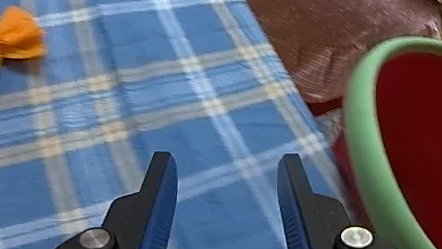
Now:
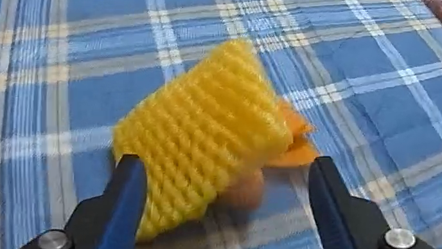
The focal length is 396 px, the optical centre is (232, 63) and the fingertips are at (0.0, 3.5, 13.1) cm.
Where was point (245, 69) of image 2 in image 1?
out of view
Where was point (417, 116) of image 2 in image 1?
[156, 32]
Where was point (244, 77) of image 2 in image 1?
out of view
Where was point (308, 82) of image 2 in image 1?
[65, 8]
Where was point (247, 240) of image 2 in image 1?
out of view
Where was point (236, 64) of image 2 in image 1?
out of view
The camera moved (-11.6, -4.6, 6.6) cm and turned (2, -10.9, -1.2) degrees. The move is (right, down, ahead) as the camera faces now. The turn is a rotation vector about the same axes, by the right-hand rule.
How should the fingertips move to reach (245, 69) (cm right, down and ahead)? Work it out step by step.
Same point in image 1: out of view, so can't triangulate
Depth: about 15.1 cm
Right of the camera = (x - centre x) * depth / focal length = (245 - 232) * 15.1 / 396 = 0.5 cm
Down from the camera = (y - centre y) * depth / focal length = (69 - 63) * 15.1 / 396 = 0.2 cm
From the fingertips = (right, down, depth) - fingertips = (0.5, 0.2, 15.1) - (0.0, 3.5, 13.1) = (0.5, -3.3, 2.0) cm
Between the fingers? no
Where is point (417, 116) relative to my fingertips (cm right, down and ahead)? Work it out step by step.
Same point in image 1: (156, 32)
Lens distortion: too large to triangulate
Depth: about 22.7 cm
Right of the camera: about 11.6 cm
Down from the camera: about 3.3 cm
From the fingertips = (right, down, depth) - fingertips = (11.6, 3.3, 22.7) - (0.0, 3.5, 13.1) = (11.6, -0.2, 9.6) cm
Between the fingers? no
